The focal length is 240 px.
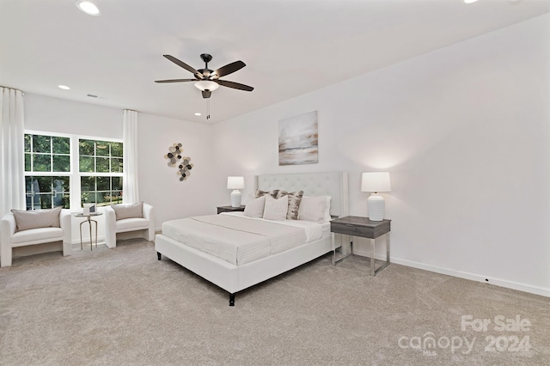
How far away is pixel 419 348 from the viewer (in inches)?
69.3

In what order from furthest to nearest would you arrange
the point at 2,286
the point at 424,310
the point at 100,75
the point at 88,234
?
the point at 88,234 > the point at 100,75 > the point at 2,286 > the point at 424,310

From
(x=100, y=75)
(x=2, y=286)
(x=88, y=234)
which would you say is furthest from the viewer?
(x=88, y=234)

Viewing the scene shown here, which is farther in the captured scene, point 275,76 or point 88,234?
point 88,234

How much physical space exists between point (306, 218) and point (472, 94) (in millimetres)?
2631

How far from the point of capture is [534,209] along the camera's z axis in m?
2.52

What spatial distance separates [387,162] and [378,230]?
1054mm

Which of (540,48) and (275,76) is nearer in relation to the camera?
(540,48)

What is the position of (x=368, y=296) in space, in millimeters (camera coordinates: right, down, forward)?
(970, 1184, 2521)

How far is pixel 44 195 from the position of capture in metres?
4.63

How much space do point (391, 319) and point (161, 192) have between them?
551 cm

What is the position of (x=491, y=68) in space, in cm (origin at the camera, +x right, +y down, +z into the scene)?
(245, -130, 274)

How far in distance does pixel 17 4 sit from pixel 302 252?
12.4 feet

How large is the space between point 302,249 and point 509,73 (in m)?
3.06

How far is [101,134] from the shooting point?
5164mm

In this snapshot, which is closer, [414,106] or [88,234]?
[414,106]

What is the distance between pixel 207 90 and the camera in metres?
3.24

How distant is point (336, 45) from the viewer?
2891 millimetres

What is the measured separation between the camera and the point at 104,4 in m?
2.16

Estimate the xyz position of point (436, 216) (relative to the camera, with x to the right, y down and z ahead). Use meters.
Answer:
(2.09, 0.43, 3.14)

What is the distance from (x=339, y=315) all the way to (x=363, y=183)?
1814 millimetres

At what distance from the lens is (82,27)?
8.14 ft

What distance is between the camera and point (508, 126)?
2.65 metres
